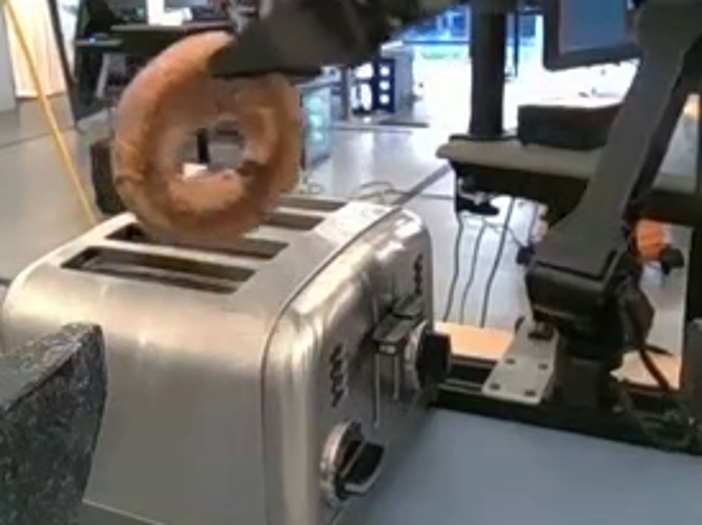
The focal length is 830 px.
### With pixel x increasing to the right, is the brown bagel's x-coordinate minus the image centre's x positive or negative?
negative

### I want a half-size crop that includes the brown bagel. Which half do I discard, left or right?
right

